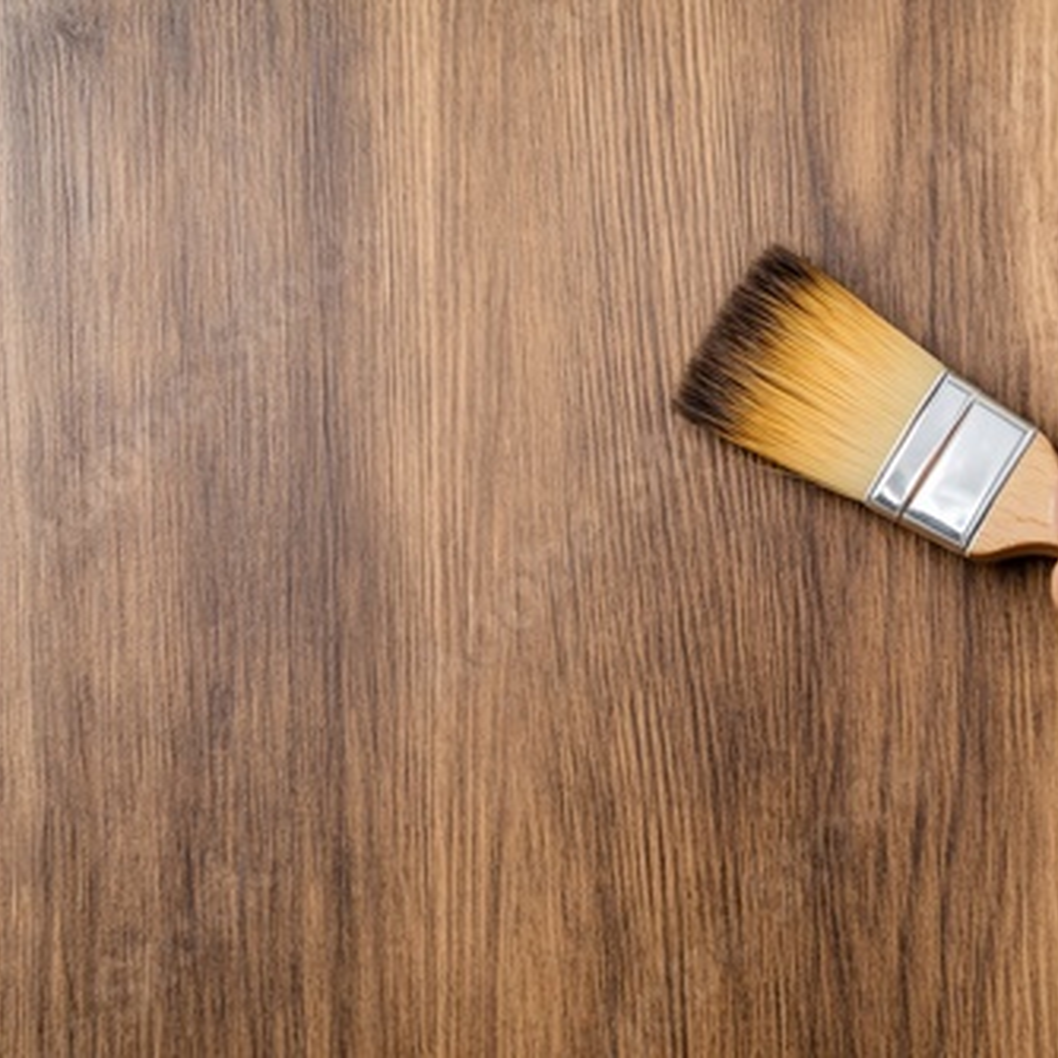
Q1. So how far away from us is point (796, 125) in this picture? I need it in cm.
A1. 60.9 centimeters

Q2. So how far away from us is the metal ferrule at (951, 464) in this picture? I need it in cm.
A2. 58.3 centimeters

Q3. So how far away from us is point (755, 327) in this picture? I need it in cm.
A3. 59.2 centimeters

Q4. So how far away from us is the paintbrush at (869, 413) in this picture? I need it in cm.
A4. 58.6 centimeters

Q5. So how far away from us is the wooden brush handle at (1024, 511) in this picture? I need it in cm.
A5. 58.1 centimeters

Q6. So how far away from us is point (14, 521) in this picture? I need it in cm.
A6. 61.8 centimeters

